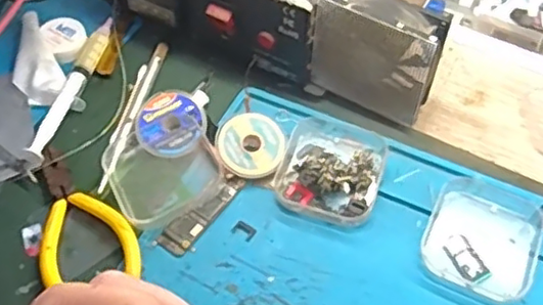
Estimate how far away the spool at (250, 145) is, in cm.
41.2
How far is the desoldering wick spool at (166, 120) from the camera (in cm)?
42.6
